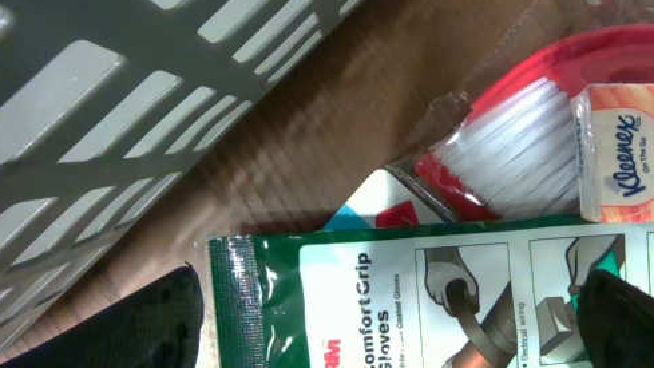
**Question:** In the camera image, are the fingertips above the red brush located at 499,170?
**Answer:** no

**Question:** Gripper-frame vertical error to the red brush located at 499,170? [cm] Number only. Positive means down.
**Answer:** 3

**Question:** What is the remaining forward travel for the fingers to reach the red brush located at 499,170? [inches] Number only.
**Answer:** 4

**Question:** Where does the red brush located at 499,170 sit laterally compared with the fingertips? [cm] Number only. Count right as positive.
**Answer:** 5

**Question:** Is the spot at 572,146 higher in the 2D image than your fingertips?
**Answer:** yes

